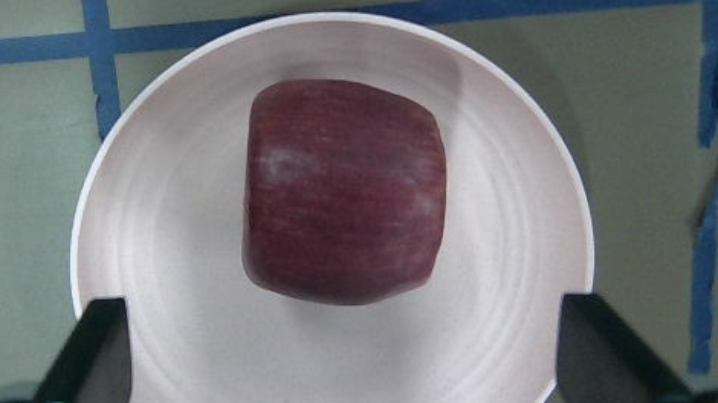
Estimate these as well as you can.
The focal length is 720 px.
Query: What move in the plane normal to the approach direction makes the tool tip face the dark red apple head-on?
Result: Right: 0.4 centimeters and up: 1.8 centimeters.
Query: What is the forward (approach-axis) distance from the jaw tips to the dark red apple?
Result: Around 5.6 centimeters.
